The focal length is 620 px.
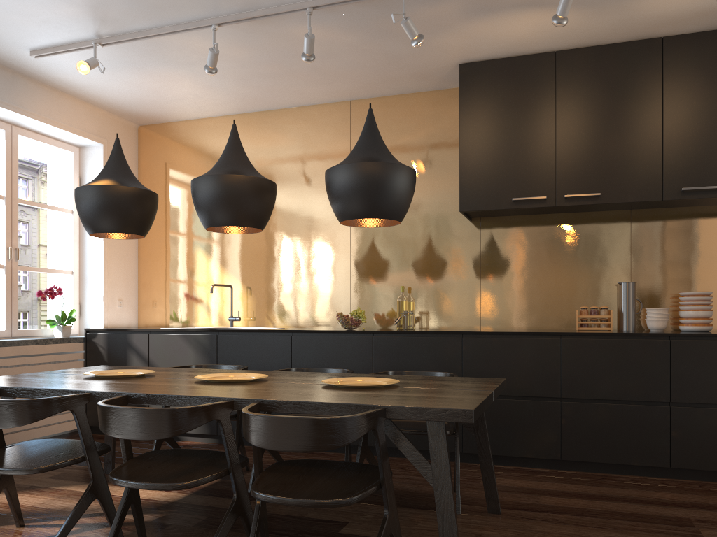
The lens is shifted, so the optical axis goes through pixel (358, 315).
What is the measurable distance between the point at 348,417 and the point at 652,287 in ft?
10.7

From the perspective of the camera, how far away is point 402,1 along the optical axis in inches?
134

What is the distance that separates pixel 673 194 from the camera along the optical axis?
12.9ft

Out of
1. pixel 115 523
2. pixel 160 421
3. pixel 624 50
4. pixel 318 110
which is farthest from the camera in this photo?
pixel 318 110

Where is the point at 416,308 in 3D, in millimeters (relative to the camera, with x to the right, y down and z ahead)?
(464, -51, 4970)

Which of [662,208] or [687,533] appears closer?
[687,533]

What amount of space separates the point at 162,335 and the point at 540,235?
120 inches

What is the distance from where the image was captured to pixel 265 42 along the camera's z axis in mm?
4058

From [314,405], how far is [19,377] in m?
1.77

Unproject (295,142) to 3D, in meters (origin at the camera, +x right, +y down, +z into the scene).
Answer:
(-0.54, -1.48, 5.32)

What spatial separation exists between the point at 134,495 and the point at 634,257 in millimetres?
3650

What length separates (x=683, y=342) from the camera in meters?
3.72

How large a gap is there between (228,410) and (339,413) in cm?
44

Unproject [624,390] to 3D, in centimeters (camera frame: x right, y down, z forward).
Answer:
(164, 47, 382)

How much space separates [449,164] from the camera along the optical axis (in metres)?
4.89

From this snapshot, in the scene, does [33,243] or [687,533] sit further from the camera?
[33,243]

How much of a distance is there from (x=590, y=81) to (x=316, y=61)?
1869 millimetres

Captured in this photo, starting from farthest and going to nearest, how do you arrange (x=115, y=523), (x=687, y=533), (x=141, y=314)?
(x=141, y=314) > (x=687, y=533) > (x=115, y=523)

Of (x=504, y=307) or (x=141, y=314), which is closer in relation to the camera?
(x=504, y=307)

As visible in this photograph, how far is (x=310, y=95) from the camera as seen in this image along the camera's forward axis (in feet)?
16.5

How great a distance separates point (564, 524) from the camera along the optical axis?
2.95 metres

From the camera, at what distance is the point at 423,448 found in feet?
13.9

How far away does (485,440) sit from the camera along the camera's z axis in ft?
10.1
